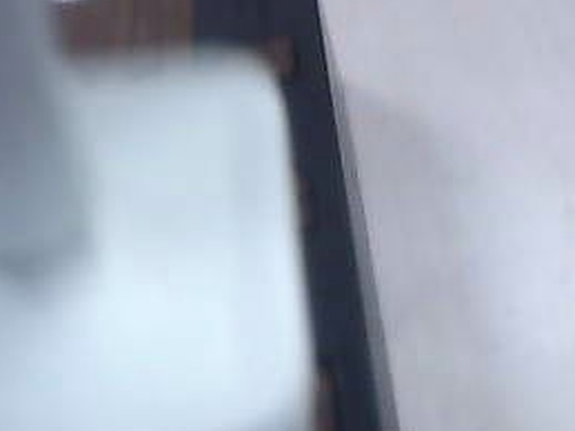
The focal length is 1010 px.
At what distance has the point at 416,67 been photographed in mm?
261

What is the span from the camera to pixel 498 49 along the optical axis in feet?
0.849

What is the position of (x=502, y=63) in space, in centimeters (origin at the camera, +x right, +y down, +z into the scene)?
(5.3, -3.7, 25.4)

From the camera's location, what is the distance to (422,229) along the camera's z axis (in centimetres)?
21.4

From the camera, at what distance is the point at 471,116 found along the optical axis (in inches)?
9.45

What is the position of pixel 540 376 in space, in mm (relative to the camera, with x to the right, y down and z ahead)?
(45, 29, 177)

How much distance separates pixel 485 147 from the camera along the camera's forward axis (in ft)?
0.755

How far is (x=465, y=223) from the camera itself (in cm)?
21.3

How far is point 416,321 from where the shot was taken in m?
0.195

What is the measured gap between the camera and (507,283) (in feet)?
0.645

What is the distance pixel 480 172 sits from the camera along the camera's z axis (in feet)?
0.736

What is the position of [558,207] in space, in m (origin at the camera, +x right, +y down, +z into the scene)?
(0.056, -0.002, 0.210)
